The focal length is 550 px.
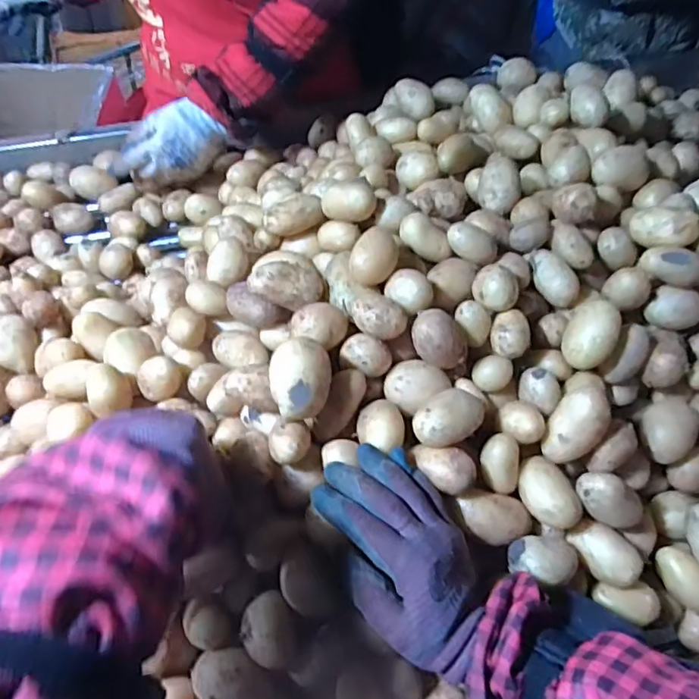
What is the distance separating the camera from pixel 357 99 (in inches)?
31.75

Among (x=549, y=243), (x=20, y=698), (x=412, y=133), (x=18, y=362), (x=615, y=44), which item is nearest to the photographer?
(x=20, y=698)

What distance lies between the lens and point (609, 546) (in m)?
0.433

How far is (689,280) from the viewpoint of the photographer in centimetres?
47.9

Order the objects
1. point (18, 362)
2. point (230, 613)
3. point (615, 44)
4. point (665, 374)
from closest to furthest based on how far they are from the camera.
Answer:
point (230, 613), point (665, 374), point (18, 362), point (615, 44)

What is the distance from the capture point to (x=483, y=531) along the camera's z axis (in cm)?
43.2

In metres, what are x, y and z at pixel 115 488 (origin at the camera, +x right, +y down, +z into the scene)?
(-0.124, 0.074, 0.290)

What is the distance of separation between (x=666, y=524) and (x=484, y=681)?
22.9 centimetres

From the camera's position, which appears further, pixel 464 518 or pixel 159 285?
pixel 159 285

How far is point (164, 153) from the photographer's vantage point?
27.39 inches

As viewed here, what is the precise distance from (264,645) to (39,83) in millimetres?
1029

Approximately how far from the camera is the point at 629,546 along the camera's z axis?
17.08 inches

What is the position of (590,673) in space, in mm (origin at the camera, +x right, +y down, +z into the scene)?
(135, 182, 307)

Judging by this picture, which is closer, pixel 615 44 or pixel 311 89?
pixel 311 89

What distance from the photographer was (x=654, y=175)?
576 mm

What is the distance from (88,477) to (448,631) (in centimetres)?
24.9

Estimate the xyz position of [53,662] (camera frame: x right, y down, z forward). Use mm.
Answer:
(-126, 133, 232)

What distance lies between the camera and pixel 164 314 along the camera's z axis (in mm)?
540

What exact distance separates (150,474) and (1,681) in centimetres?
10.1

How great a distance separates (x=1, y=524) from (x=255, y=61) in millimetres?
593

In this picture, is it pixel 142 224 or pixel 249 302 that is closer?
pixel 249 302

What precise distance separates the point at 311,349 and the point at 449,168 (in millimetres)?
283

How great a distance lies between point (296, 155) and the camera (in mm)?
796
